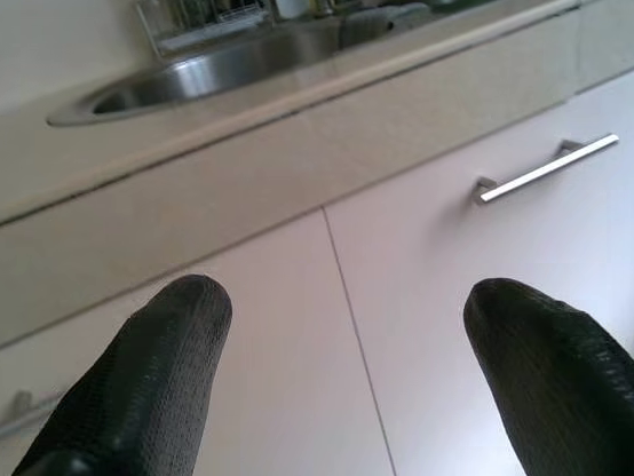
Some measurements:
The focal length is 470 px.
Q1. How much larger is the depth of the point at (373, 280) than that of the point at (22, 369)?
A1. 0.098 meters

Q2. Where along the depth axis is the point at (618, 171), counting from the camera?
A2. 0.455 meters

Q3. Pick the farther one: the point at (294, 303) or the point at (128, 150).
A3. The point at (294, 303)

Q4. what is distance of the point at (254, 143) to the camera
A4. 0.286 meters

Q5. distance the point at (254, 143) and the point at (373, 280)
A5. 0.157 meters

Q6. Give me the depth of the point at (586, 155).
A6. 0.387 meters

Q7. Distance between the point at (128, 150) and the point at (22, 369) please
A7. 0.150 meters

